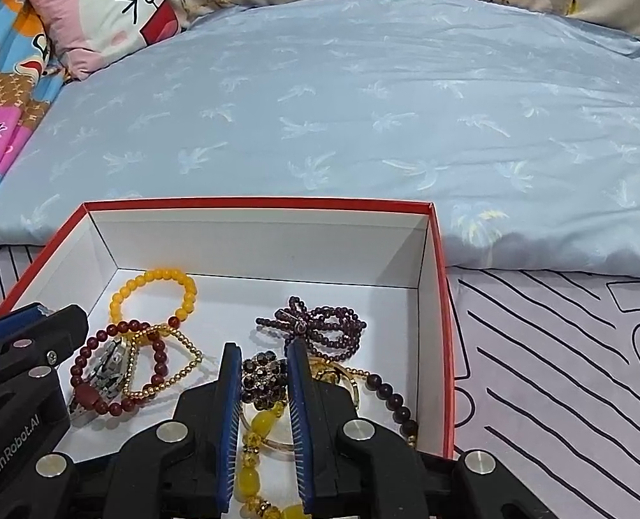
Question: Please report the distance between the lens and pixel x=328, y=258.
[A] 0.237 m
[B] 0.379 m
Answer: [A] 0.237 m

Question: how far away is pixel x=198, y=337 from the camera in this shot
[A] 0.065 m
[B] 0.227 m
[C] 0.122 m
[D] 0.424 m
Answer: [B] 0.227 m

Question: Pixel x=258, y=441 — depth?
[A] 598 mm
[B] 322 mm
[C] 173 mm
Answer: [C] 173 mm

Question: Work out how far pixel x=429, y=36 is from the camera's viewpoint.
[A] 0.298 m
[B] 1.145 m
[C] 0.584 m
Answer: [C] 0.584 m

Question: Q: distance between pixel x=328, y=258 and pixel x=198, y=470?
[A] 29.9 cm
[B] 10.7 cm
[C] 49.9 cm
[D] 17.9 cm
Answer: [D] 17.9 cm

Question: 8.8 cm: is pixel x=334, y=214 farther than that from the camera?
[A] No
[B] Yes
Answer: [B] Yes

